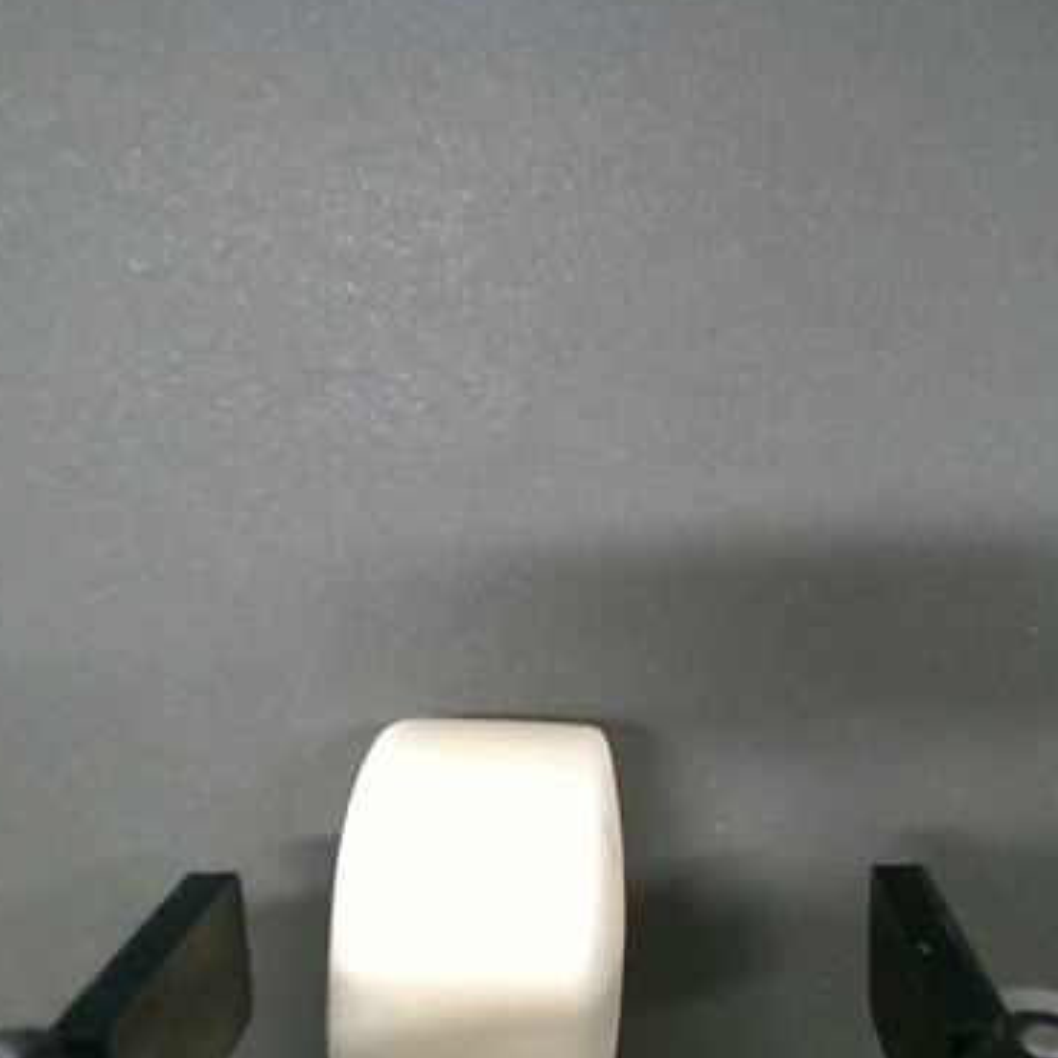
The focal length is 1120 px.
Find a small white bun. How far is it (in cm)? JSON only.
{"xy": [478, 944], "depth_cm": 13.7}
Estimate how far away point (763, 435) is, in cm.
16.5
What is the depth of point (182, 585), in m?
0.168
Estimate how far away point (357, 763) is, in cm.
17.0
